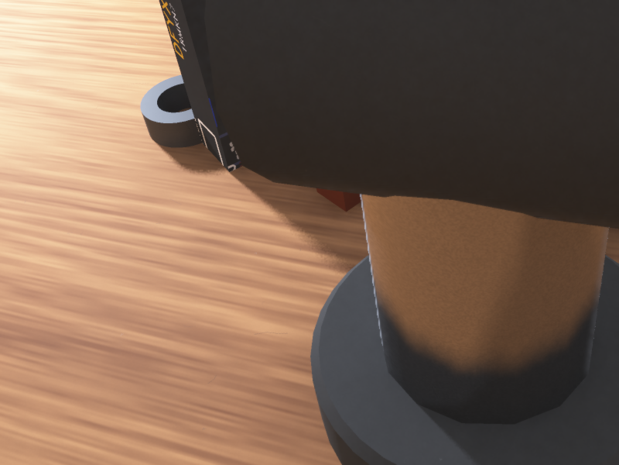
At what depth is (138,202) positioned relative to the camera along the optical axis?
47.9 cm

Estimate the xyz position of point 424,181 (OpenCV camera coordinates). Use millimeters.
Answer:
(30, -13, 214)

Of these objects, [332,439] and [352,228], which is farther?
[352,228]

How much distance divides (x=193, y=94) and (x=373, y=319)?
197mm

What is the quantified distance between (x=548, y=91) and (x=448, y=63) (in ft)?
0.075

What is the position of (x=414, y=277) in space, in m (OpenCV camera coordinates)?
(0.033, 0.014, 0.260)

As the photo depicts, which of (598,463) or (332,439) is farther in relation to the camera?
(332,439)

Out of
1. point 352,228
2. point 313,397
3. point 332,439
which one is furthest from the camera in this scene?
point 352,228

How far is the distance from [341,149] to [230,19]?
4.3 cm

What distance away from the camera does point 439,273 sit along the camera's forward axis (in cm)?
25.1

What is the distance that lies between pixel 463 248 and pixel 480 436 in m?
0.092

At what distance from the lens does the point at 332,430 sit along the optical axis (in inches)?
12.55

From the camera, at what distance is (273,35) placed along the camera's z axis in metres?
0.199

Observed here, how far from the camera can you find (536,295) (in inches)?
9.97

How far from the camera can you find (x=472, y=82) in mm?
186

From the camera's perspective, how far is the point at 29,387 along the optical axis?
1.282 feet

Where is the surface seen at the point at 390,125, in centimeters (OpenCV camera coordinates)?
(2.0, -2.6, 20.0)

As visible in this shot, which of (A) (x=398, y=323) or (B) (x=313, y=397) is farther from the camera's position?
(B) (x=313, y=397)

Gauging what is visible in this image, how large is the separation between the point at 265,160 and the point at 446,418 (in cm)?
13.3

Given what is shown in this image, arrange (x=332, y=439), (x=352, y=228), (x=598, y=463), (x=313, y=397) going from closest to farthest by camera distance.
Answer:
(x=598, y=463)
(x=332, y=439)
(x=313, y=397)
(x=352, y=228)

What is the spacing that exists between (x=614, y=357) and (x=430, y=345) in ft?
0.270

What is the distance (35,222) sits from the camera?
1.574ft

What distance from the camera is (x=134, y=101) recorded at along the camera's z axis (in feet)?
1.828
